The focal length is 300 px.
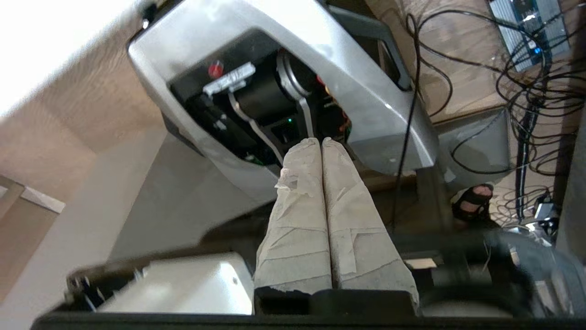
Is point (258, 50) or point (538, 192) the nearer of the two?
point (258, 50)

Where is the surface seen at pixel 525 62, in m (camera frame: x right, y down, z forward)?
(0.539, -0.237, 0.676)

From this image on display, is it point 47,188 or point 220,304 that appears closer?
point 220,304

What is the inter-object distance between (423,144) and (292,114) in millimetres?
299

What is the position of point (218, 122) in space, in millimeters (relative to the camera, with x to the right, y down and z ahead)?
(-186, -106, 742)

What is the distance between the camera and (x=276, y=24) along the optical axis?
18.50 inches

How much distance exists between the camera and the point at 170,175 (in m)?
0.998

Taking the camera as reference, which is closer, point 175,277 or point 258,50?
point 175,277

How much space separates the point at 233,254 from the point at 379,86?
397 mm

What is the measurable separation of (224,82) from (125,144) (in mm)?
861

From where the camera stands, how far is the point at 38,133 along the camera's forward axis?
4.291ft

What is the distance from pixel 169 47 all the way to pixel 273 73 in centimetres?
20.2

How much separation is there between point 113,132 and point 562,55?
4.825 feet

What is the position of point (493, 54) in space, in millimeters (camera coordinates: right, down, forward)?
(504, -275, 733)

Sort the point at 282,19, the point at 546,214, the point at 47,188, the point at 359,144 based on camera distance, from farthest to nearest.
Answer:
the point at 47,188, the point at 546,214, the point at 359,144, the point at 282,19

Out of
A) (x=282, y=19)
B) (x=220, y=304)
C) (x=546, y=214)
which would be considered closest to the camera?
(x=220, y=304)

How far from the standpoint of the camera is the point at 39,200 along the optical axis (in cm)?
194.9

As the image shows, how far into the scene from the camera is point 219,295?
351mm

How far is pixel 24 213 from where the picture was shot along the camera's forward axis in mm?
1894

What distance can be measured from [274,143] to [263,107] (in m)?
0.103

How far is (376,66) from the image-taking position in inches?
21.08

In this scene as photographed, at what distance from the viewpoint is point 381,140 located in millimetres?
656

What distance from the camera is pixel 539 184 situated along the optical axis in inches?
41.44
